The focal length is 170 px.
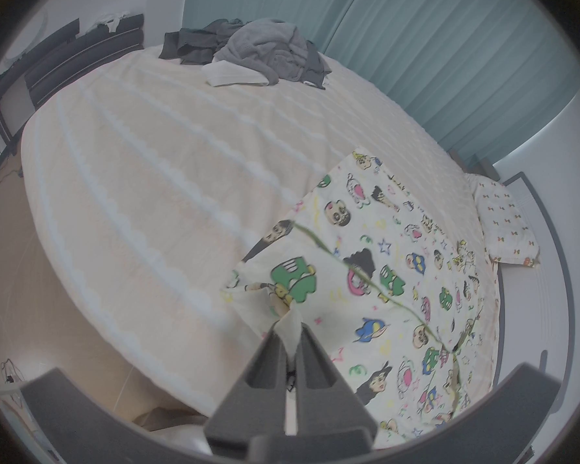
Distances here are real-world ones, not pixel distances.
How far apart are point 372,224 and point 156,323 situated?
11.35 inches

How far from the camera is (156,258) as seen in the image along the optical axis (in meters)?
0.13

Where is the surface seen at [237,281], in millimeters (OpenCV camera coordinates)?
(-49, 46, 149)

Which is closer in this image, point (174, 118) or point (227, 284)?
point (227, 284)

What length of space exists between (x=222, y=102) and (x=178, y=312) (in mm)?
328

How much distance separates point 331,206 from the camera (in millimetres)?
217

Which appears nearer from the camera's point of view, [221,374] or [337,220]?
[221,374]

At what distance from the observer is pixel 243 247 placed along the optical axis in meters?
0.17

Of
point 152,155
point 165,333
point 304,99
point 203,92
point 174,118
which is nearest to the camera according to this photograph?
point 165,333

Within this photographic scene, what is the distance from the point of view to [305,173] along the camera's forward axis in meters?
0.23

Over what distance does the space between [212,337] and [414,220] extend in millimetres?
382

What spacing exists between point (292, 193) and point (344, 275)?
4.64 inches

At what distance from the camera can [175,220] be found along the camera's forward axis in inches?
5.93

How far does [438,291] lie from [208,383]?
1.283ft

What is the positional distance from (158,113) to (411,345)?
1.717 feet

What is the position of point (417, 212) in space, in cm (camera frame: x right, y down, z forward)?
(27.2, -4.2, 30.8)

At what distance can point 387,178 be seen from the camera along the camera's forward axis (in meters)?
0.31

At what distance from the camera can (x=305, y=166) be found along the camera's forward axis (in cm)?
24.2

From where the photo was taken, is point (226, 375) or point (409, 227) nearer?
point (226, 375)

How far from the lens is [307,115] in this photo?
0.31m

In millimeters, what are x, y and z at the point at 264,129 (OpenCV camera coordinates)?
(-41, -166, 248)

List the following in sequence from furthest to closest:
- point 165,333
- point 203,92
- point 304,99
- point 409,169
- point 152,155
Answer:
point 409,169
point 304,99
point 203,92
point 152,155
point 165,333

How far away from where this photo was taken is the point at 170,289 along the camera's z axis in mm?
126
